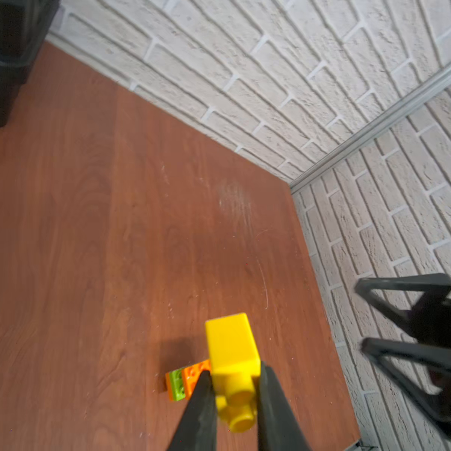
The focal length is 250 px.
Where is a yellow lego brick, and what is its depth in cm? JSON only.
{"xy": [229, 335], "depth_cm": 8.0}
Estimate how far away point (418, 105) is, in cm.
68.0
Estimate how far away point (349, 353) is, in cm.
67.1
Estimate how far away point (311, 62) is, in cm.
58.5
